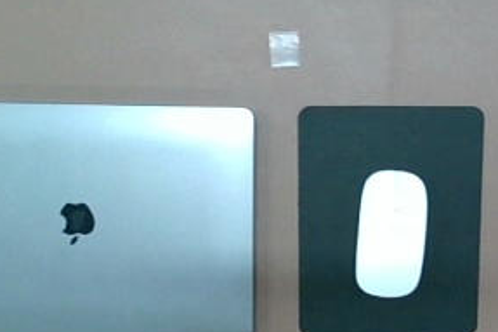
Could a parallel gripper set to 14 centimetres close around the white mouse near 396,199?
yep
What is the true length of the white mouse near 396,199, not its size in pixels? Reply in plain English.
I'd say 11.4 centimetres.
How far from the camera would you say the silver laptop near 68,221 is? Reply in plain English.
I'd say 58.8 centimetres.
